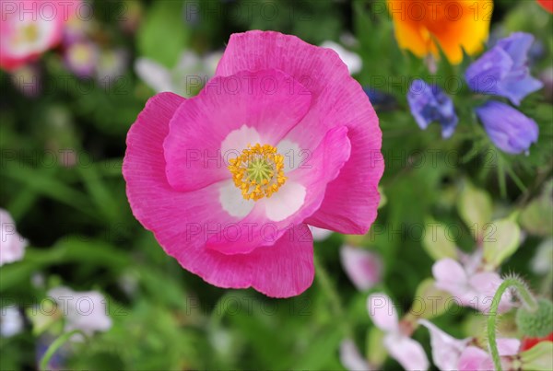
### Measure the width of the yellow stamen ring from the image.
0.6 inches

### I'm curious how wide the flower cluster located at (x=492, y=82) is.
1.4 inches

### How long does the white flower located at (x=469, y=285) measure from end to end?
1.0 inches

